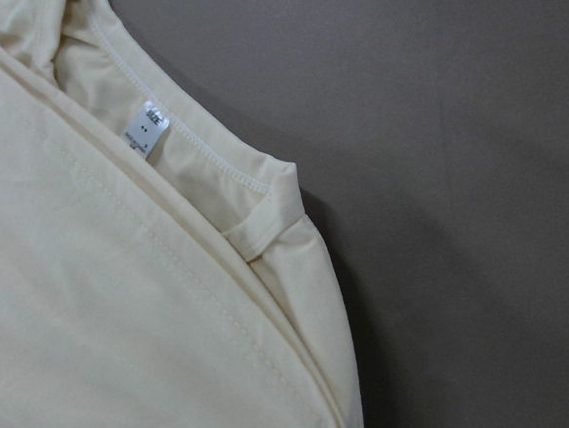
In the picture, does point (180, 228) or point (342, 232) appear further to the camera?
point (180, 228)

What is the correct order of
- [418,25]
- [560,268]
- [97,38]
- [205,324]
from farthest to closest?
[97,38]
[205,324]
[418,25]
[560,268]

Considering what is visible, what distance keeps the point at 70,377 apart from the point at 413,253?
19.5 centimetres

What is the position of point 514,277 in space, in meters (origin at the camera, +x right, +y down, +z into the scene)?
(0.089, 0.025, 0.173)

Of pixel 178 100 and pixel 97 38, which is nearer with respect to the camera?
pixel 178 100

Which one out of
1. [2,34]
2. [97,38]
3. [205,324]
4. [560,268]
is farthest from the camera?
[2,34]

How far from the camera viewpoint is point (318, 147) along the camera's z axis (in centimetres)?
20.3

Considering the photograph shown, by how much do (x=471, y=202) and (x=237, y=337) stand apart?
0.113 meters

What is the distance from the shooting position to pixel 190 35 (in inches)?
9.00

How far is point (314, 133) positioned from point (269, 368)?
0.103 meters

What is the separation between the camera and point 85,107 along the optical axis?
250mm

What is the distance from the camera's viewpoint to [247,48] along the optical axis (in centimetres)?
21.7

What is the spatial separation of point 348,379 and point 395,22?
0.146m

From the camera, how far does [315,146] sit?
204mm

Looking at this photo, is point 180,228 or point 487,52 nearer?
point 487,52

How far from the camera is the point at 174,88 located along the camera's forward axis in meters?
0.228

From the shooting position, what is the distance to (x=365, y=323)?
0.193 m

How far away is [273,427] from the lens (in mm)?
187

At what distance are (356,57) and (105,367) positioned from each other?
0.198m

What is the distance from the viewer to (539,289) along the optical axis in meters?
0.169

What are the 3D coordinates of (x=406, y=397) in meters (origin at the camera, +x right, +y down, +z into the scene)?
(0.050, 0.076, 0.186)

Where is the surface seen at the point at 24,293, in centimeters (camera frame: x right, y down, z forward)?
(-14.9, 4.5, 26.4)

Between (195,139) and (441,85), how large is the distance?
4.53 inches
